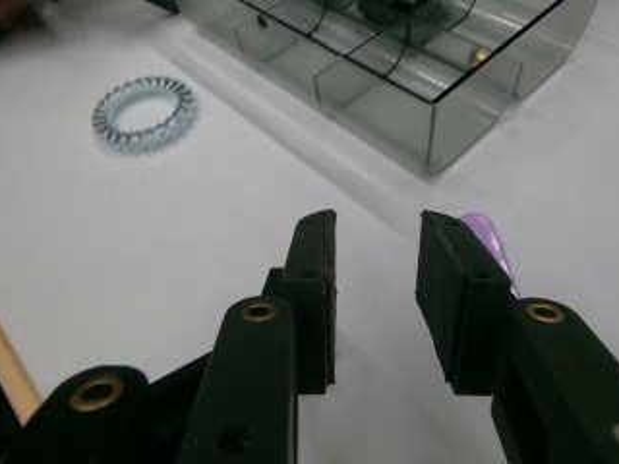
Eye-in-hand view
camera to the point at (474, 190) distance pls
16.5 centimetres.
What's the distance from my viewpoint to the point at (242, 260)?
The point at (242, 260) sits about 16.4 centimetres away.
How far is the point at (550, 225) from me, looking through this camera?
That's 15.1 centimetres.
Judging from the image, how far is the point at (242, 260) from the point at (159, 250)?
About 3.6 centimetres apart.
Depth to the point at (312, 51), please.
Close to 16.5 centimetres.
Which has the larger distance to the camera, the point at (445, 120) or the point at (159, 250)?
That's the point at (159, 250).
